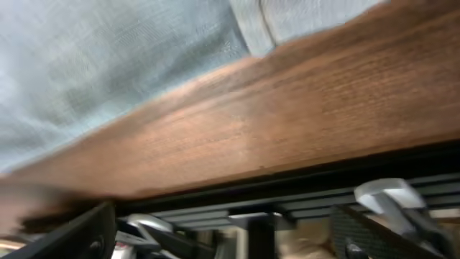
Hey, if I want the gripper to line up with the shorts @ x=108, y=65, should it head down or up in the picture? up
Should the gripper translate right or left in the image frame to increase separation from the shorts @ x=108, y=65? right
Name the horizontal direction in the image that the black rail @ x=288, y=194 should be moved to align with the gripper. left
